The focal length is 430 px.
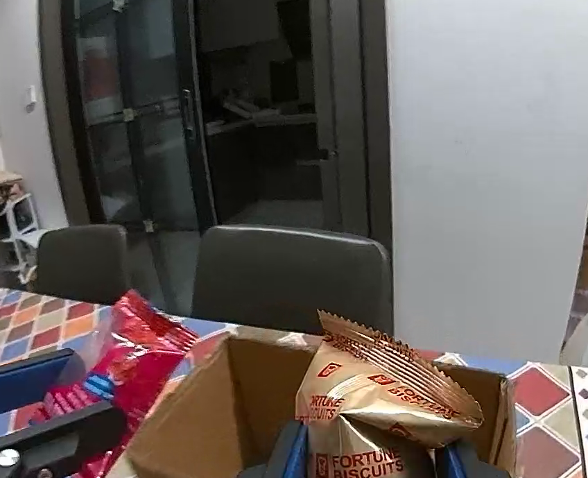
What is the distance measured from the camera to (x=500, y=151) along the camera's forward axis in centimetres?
107.8

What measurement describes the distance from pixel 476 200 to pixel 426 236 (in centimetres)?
19.4

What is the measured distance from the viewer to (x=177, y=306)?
2008 millimetres

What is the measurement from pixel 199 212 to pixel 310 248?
1101 millimetres

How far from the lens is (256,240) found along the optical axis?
2.374 ft

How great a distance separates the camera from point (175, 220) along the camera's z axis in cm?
179.9

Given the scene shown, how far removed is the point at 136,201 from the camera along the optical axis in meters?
1.843

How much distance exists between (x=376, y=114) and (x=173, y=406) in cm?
107.1

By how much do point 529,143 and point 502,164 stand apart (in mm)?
99

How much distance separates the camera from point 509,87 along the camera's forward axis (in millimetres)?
1003

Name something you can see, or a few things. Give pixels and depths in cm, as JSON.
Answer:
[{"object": "red packet", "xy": [124, 372], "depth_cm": 14.3}]

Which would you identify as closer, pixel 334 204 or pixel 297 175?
pixel 334 204

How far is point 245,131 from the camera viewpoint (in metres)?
3.510

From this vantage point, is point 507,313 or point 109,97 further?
point 109,97

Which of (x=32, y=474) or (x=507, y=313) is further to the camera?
(x=507, y=313)

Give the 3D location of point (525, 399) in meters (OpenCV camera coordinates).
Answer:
(0.260, 0.177, 0.407)

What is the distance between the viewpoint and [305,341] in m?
0.573

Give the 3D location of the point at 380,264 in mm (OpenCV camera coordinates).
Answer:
(124, 36, 607)
